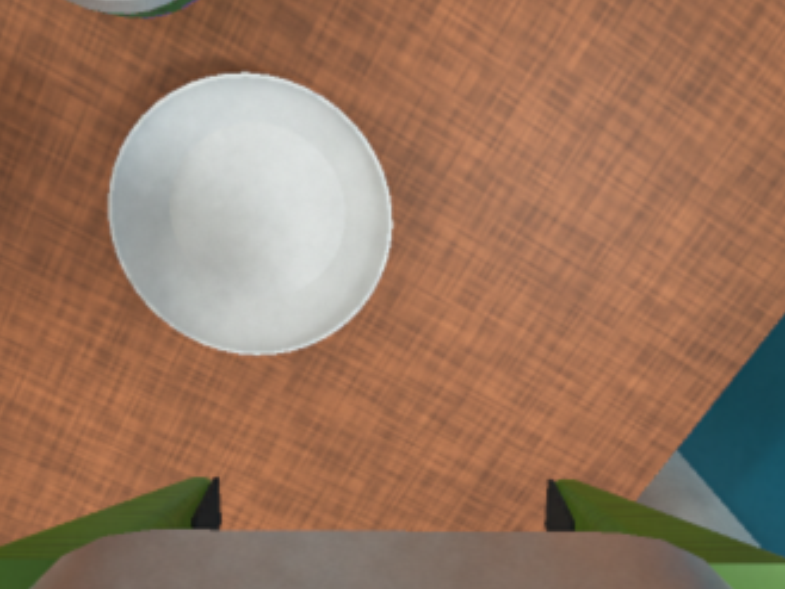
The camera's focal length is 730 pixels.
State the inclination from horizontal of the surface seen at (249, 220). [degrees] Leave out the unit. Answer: 0
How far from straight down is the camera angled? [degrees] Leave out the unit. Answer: 17
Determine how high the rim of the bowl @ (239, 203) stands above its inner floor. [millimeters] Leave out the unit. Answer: 22
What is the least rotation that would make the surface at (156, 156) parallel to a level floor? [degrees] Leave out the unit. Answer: 42
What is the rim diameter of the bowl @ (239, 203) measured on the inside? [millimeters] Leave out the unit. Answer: 111
